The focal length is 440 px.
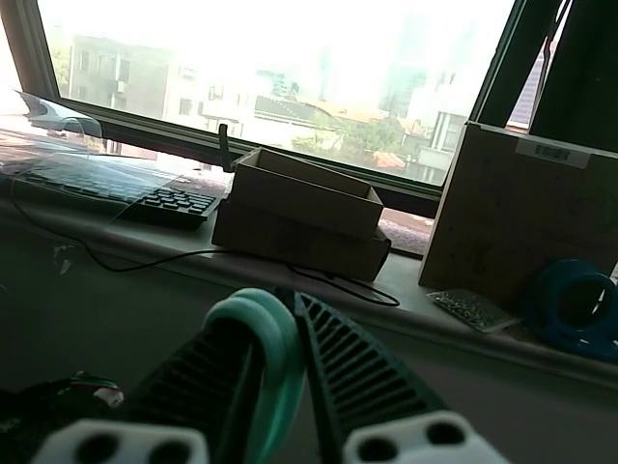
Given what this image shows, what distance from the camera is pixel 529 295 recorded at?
51.2 cm

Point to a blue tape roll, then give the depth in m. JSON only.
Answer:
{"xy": [575, 304], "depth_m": 0.491}

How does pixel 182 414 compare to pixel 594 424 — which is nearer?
pixel 182 414

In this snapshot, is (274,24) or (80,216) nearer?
(80,216)

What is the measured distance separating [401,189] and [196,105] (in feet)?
1.546

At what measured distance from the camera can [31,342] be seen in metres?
0.546

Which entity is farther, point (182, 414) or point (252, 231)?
point (252, 231)

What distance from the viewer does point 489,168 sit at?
0.492m

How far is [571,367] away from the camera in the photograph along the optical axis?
46.1 cm

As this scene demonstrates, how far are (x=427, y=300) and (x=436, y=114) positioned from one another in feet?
1.582

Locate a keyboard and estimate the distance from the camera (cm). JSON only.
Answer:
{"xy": [155, 203], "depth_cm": 54.1}

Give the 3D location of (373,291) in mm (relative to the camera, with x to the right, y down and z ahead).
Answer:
(77, 74, 491)

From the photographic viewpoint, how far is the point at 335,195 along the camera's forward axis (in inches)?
18.23

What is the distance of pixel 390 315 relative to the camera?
468mm

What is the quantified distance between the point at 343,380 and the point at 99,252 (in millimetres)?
457

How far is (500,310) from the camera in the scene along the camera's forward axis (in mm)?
490

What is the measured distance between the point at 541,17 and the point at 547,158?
0.343 meters

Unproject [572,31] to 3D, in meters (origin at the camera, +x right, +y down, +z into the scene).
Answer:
(0.369, -0.267, 0.605)

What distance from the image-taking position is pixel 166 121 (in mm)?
966
